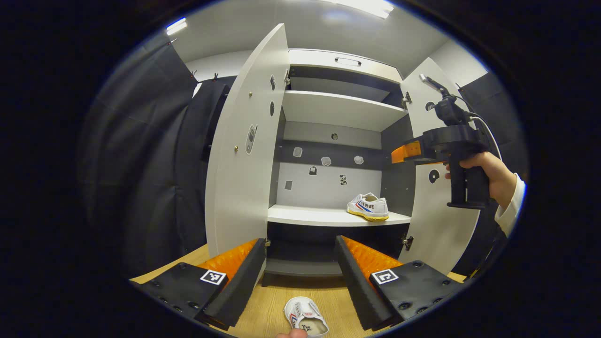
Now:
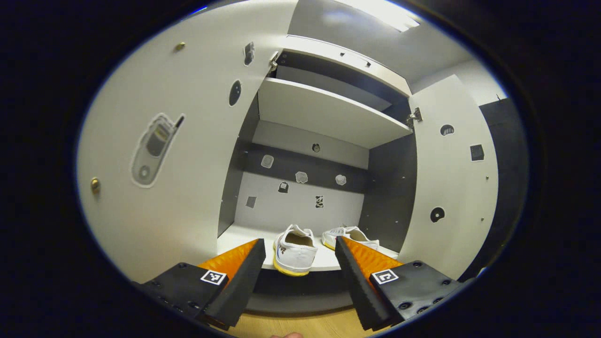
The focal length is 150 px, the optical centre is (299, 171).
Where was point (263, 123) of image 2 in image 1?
[289, 123]
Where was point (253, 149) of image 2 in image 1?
[285, 144]
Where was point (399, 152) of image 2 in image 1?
[401, 131]
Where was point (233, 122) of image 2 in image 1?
[272, 125]
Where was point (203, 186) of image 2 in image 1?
[263, 160]
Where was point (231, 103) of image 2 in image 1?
[271, 115]
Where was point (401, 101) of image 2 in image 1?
[395, 88]
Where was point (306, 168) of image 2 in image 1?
[329, 154]
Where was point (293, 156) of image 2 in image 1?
[317, 145]
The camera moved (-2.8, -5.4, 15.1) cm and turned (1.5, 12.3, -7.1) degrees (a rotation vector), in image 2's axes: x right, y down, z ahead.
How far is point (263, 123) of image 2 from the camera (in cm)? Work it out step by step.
Match in image 1: (289, 123)
Lens distortion: too large to triangulate
Estimated depth ≈ 54.9 cm
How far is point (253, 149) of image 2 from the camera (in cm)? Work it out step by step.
Match in image 1: (285, 144)
Lens distortion: small
Corrected for the turn = (285, 144) rotated by (-1.5, -12.3, 7.1) degrees = (255, 143)
Parallax in y = 143 − 149 = -6 px, too small to triangulate
Estimated depth ≈ 54.2 cm
